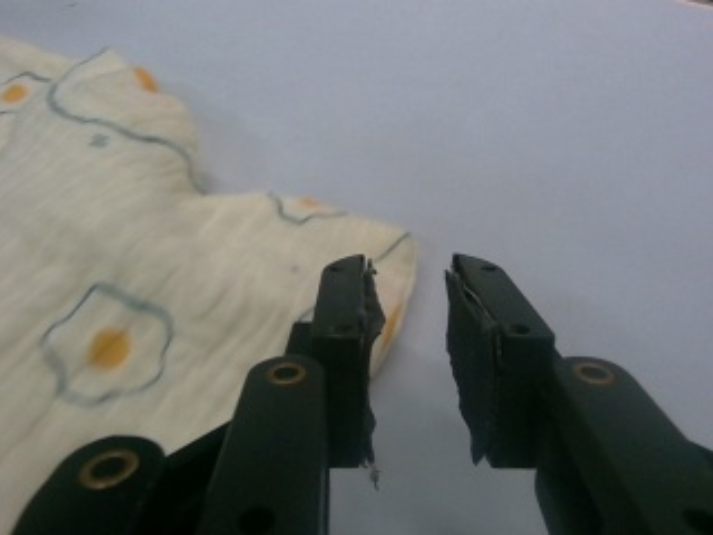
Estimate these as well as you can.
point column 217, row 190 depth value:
18 cm
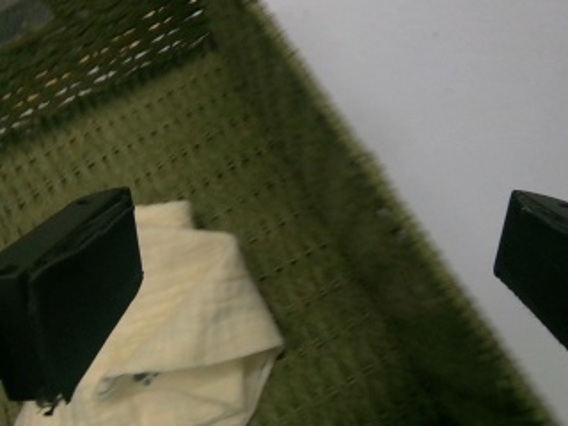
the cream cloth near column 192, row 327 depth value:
20 cm
